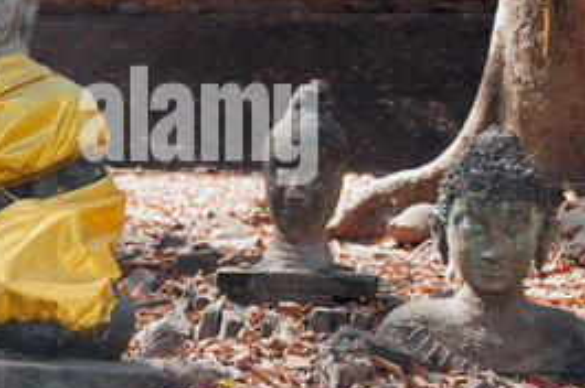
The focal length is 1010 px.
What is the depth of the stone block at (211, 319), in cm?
453.1
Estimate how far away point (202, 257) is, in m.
5.551
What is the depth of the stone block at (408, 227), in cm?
640.6
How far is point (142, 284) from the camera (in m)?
5.307
